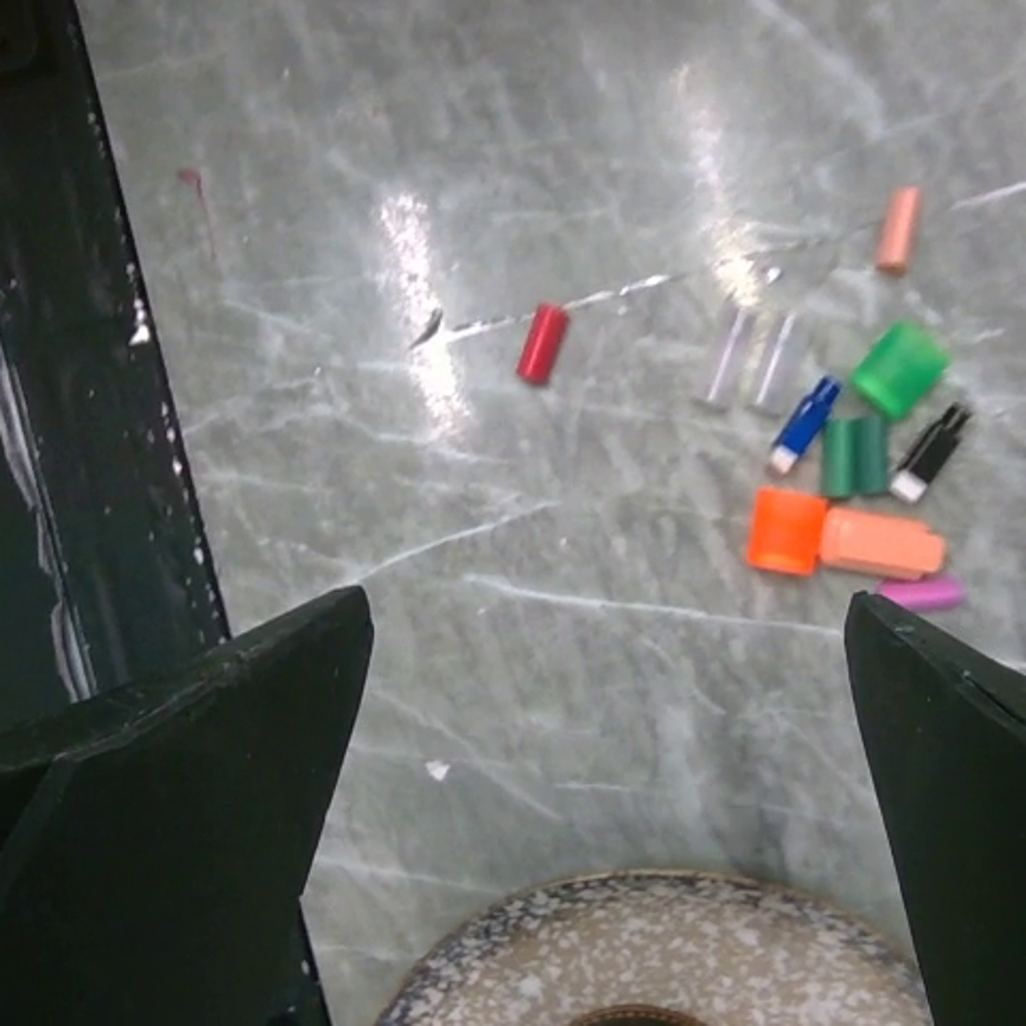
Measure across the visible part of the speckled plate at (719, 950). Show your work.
Physical span ≈ 17.6 cm
Opposite edges: (434, 949), (890, 949)
Span in pixels = 890 - 434 = 456 px
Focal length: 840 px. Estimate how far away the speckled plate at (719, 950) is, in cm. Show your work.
Depth = focal length * physical span / span in pixels = 840 * 17.6 / 456 = 32.4 cm
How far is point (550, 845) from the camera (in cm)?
34.7
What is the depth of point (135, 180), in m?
0.35
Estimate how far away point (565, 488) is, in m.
0.34
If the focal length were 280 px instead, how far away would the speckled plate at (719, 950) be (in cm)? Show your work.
Depth = focal length * physical span / span in pixels = 280 * 17.6 / 456 = 10.8 cm
